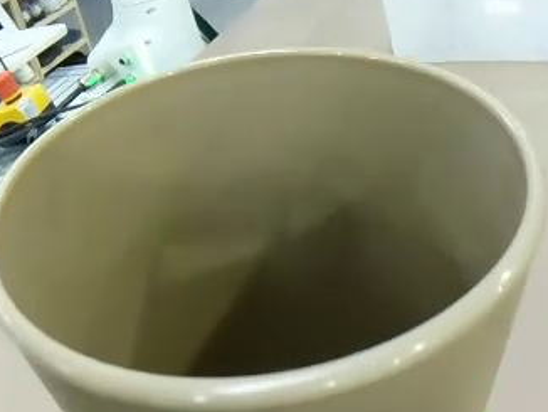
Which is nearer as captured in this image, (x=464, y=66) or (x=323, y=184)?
(x=323, y=184)

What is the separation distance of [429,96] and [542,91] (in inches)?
14.15

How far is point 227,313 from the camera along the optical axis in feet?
0.48

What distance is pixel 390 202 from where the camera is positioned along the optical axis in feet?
0.41

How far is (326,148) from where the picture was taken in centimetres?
12.6

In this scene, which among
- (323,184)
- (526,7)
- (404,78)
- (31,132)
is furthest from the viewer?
(31,132)

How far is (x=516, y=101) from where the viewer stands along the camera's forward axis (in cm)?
41.1

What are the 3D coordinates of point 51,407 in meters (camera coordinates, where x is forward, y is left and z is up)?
(0.263, 0.105, -0.093)

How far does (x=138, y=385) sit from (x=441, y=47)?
47.2cm

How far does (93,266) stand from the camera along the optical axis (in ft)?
0.37

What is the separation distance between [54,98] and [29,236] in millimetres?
959

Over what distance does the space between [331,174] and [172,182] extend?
3.3 cm

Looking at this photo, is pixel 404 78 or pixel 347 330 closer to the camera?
pixel 404 78

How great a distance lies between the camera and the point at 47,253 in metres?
0.10

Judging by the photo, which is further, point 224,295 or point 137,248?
point 224,295

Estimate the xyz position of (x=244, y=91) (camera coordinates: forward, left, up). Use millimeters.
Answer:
(122, 6, 23)

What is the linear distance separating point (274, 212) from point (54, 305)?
54 mm

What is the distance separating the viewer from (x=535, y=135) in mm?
371

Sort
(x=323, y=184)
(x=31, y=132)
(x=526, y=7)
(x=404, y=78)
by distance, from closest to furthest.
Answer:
(x=404, y=78), (x=323, y=184), (x=526, y=7), (x=31, y=132)

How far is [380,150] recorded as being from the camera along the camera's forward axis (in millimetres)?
121

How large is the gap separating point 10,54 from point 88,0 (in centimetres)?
369.7

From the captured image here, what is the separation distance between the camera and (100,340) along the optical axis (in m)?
0.11

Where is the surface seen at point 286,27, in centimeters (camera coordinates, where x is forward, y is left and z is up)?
(61.9, -1.3, 18.5)
